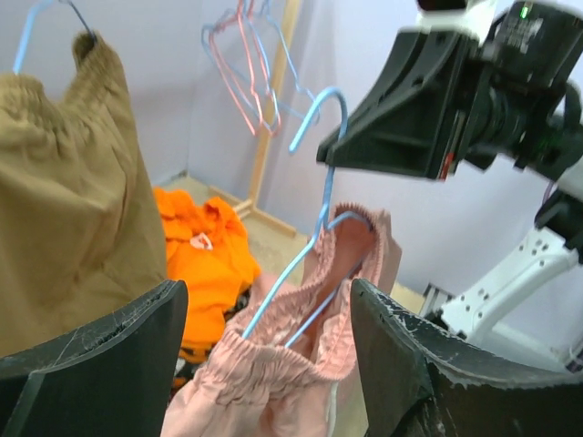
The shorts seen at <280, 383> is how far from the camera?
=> 0.275 m
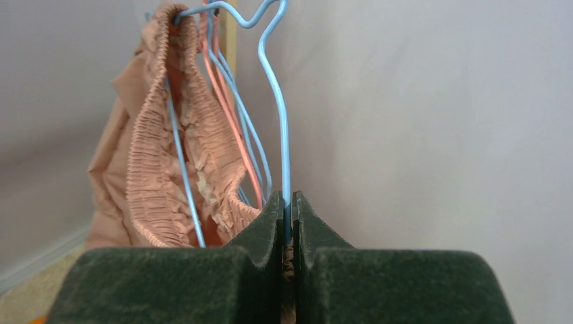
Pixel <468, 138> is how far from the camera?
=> 0.267 m
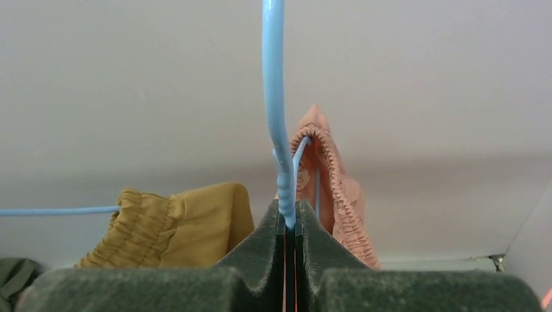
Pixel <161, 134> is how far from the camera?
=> 0.460 m
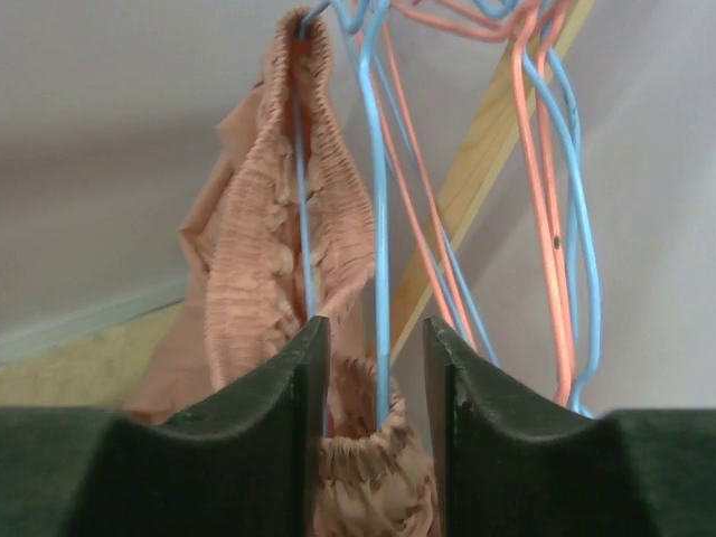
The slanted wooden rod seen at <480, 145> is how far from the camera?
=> 0.257 m
